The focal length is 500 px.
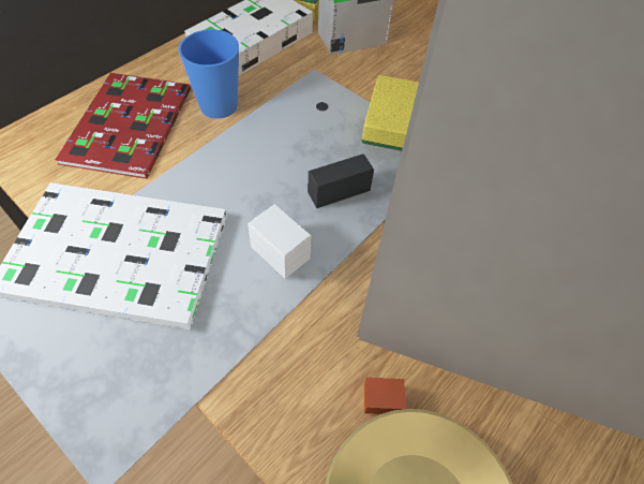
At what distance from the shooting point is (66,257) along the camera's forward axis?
57.2cm

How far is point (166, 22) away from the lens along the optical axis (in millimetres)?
994

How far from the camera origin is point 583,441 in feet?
1.646

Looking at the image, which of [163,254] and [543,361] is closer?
[543,361]

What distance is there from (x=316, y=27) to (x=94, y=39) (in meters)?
0.405

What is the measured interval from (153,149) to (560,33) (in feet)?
1.876

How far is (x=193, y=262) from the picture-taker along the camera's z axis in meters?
0.575

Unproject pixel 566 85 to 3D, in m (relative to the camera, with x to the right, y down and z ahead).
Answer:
(0.116, -0.074, 0.239)

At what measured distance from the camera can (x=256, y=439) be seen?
1.606 feet

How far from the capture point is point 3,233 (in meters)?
1.382

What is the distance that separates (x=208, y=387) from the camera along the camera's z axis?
51.3 cm

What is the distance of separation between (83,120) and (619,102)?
0.681 meters

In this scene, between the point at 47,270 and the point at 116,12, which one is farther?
the point at 116,12

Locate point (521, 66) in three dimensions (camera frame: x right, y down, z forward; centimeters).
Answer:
(9.4, -8.3, 23.8)

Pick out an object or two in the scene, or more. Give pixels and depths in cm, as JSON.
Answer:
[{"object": "block", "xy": [384, 395], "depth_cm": 49.7}, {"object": "cup", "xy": [212, 78], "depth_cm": 66.3}, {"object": "book", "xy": [113, 255], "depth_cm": 57.6}, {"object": "box", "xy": [261, 26], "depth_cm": 79.6}]

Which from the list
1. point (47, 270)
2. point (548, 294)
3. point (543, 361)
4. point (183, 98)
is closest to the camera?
point (548, 294)

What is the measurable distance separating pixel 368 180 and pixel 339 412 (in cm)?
28.9

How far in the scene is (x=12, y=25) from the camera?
30.93 inches
